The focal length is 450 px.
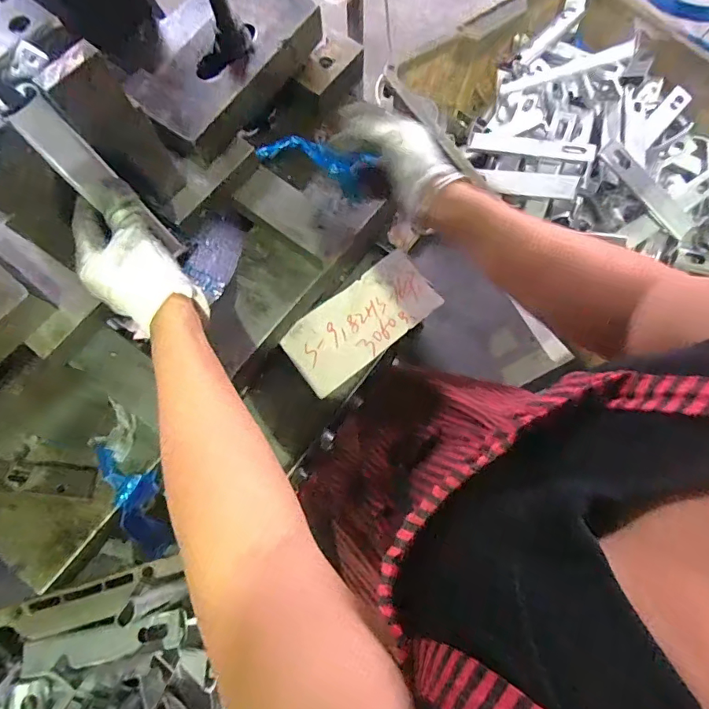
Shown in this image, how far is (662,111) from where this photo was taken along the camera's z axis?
63.5 cm

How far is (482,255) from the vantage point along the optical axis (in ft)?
1.286

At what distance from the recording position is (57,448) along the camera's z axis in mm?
442

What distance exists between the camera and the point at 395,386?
693 mm

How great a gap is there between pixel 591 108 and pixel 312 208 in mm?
420

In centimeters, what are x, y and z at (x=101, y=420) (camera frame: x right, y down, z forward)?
(-25.1, 6.5, 45.1)

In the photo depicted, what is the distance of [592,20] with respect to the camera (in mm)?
672

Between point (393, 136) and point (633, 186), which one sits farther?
point (633, 186)

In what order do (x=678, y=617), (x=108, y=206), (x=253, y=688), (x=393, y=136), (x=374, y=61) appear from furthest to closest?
(x=374, y=61) → (x=393, y=136) → (x=108, y=206) → (x=253, y=688) → (x=678, y=617)

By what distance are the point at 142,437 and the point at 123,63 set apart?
1.466 feet

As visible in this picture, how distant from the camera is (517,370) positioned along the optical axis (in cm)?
125.6

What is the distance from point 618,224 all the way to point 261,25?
20.14 inches

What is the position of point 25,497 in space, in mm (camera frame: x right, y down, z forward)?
(-304, 132, 423)

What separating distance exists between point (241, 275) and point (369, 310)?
6.80 inches

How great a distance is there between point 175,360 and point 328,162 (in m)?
0.311

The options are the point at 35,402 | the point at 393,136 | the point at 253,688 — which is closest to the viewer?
the point at 253,688

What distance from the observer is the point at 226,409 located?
0.328 meters

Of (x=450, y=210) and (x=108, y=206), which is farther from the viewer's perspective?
(x=450, y=210)

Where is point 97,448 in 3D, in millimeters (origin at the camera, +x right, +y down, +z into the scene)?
(-247, 91, 440)

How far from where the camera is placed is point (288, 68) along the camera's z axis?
1.629ft

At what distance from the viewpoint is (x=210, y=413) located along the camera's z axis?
12.47 inches

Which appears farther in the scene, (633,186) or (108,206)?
(633,186)

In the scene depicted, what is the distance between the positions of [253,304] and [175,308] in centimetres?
14.1
